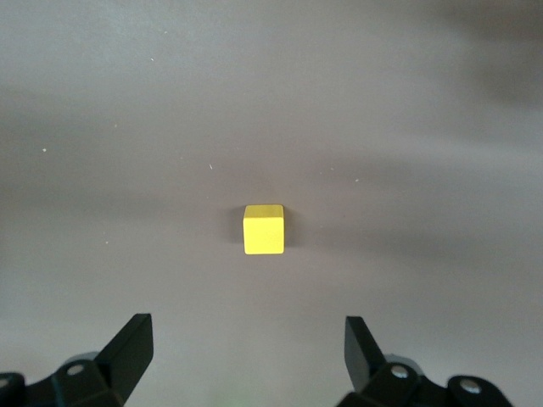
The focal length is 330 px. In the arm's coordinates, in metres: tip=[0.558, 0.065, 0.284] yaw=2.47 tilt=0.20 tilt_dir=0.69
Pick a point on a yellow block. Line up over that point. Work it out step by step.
Yellow block: pixel (263, 220)
Going straight down, the gripper lands at: (271, 183)
Offset right in the picture ≈ -0.009 m
Offset up in the picture ≈ -0.034 m
Picture right, in the arm's axes = (cos(yaw), sin(yaw)) = (cos(2.47), sin(2.47)) = (-0.783, 0.622)
Picture up, in the arm's axes = (-sin(yaw), cos(yaw)) = (-0.622, -0.783)
Move = offset right × picture right + offset up × picture up = -0.009 × (-0.783, 0.622) + (-0.034) × (-0.622, -0.783) = (0.028, 0.021) m
Goal = tip + move = (0.558, 0.065) + (0.028, 0.021) = (0.586, 0.086) m
Length of the move = √(0.028² + 0.021²) = 0.035 m
Lined up before moving (within 0.02 m)? 0.035 ≥ 0.02, so no
